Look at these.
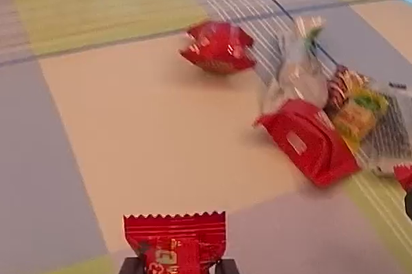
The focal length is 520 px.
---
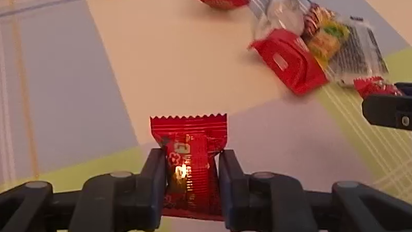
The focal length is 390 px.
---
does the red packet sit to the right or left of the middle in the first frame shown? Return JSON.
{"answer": "right"}
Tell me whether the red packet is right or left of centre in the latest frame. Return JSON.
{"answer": "right"}
